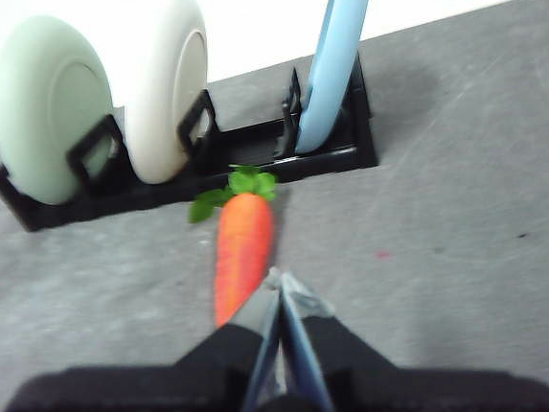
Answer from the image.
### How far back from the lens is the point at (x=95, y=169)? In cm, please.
49.1 cm.

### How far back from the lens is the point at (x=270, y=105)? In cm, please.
60.1 cm.

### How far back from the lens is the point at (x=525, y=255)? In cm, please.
26.6 cm.

